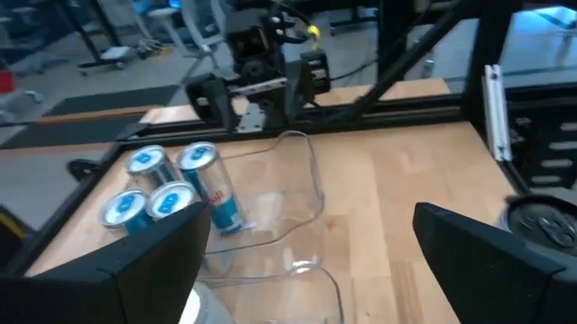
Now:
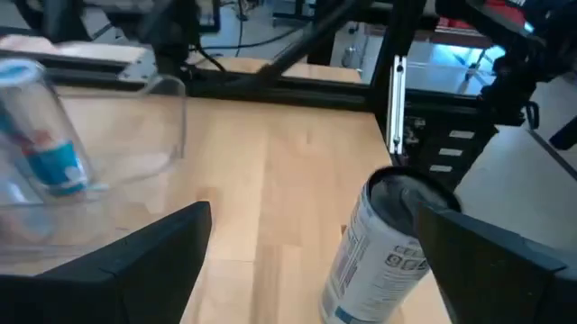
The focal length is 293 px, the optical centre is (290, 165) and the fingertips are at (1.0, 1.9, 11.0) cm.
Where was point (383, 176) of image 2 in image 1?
[517, 206]
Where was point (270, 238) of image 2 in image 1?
[399, 255]
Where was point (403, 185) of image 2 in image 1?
[538, 214]
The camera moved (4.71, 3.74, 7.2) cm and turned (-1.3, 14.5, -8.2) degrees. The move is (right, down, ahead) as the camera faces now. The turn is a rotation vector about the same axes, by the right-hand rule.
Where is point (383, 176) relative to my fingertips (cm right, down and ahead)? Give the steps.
In image 1: (517, 206)
Lens distortion: small
With the camera's turn undone = (517, 206) rotated by (1.3, -14.5, 8.2) degrees = (409, 217)
Shift in y = 217 - 176 = 41 px
Pixels from centre = 217 - 165 = 52 px
Depth = (focal length × move down - pixels from centre × move ahead) / shift = (293 × 3.74 - 52 × 7.2) / 41 = (1095.82 - 374.4) / 41 = 721.42 / 41 = 17.6 cm
Right of the camera = (x - centre x) × depth / focal length = (383 - 290) × 17.6 / 293 = 5.6 cm
Down from the camera = (y - centre y) × depth / focal length = (176 - 165) × 17.6 / 293 = 0.7 cm
Offset = (right, down, depth) - fingertips = (5.6, 0.7, 17.6) - (1.0, 1.9, 11.0) = (4.6, -1.2, 6.6) cm
If I closed now, would that point be between the fingertips? no
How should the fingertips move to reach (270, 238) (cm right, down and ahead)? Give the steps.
In image 1: (399, 255)
Lens distortion: small
With the camera's turn undone = (399, 255) rotated by (1.3, -14.5, 8.2) degrees = (308, 252)
Shift in x = 308 - 270 = 38 px
Pixels from centre = 308 - 290 = 18 px
Depth = (focal length × move right - pixels from centre × move ahead) / shift = (293 × 4.71 - 18 × 7.2) / 38 = (1380.03 - 129.6) / 38 = 1250.43 / 38 = 32.9 cm
Right of the camera = (x - centre x) × depth / focal length = (270 - 290) × 32.9 / 293 = -2.2 cm
Down from the camera = (y - centre y) × depth / focal length = (238 - 165) × 32.9 / 293 = 8.2 cm
Offset = (right, down, depth) - fingertips = (-2.2, 8.2, 32.9) - (1.0, 1.9, 11.0) = (-3.2, 6.3, 21.9) cm
If I closed now, would that point be between the fingertips? no
